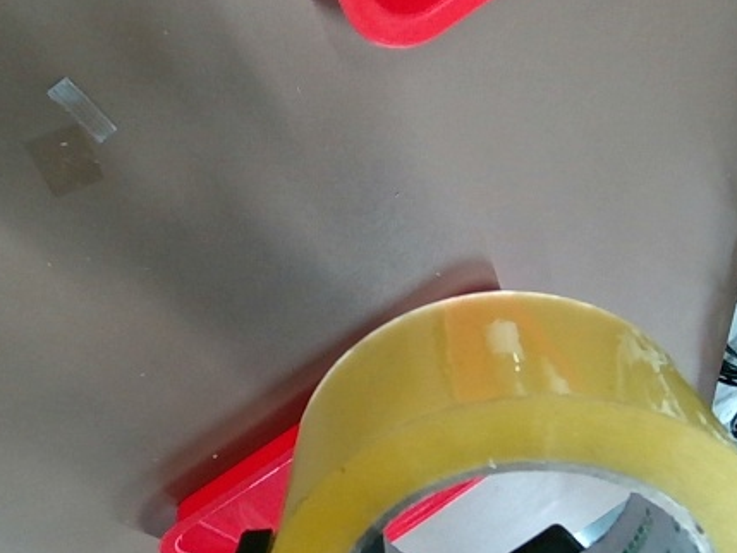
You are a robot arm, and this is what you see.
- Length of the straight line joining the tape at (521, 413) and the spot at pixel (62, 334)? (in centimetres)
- Around 30.2 cm
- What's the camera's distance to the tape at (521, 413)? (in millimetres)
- Around 112 mm
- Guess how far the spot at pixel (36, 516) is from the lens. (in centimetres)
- Around 43.0 cm
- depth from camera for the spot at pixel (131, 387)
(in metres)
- Around 0.397 m
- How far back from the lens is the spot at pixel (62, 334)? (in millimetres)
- Around 348 mm
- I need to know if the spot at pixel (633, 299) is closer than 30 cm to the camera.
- No
